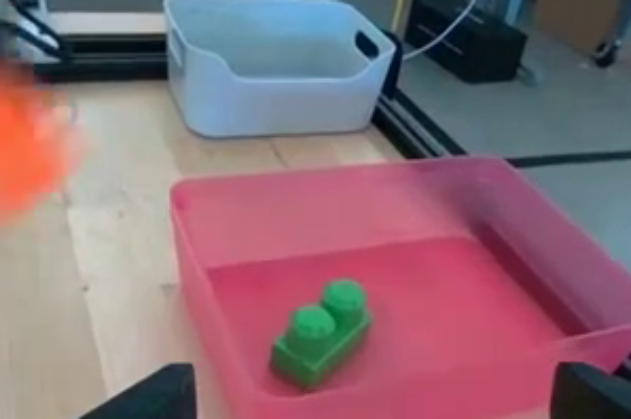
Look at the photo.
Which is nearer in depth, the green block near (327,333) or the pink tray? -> Closer: the green block
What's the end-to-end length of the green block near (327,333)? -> My estimate is 66mm.
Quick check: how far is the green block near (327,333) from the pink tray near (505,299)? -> Looks like 159mm.
